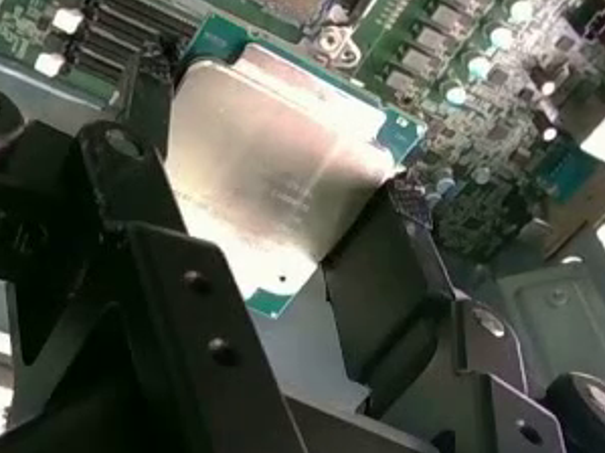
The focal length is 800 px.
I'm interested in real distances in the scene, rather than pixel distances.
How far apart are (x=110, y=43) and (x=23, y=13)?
0.04 m

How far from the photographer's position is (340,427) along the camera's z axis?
9.2cm

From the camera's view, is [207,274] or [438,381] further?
[438,381]

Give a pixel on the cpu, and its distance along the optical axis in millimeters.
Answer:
[274, 174], 151 millimeters

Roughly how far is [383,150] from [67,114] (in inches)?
7.57

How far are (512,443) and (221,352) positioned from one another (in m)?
0.04

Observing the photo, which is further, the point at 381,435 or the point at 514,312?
the point at 514,312

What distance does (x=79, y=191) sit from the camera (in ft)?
0.34

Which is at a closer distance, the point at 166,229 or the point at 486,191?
the point at 166,229

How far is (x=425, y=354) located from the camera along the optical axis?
0.13 metres

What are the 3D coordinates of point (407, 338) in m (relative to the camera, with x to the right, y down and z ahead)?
(0.017, 0.018, 0.133)

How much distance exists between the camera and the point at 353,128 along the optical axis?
0.501 feet

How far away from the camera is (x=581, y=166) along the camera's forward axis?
0.35 m

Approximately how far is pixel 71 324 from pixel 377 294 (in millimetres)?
63

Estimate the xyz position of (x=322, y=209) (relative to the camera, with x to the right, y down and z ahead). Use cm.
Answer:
(0.4, -0.3, 15.5)

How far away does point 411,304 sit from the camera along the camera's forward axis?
13.3cm

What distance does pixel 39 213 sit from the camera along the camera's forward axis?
0.10m

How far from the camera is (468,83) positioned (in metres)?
0.33
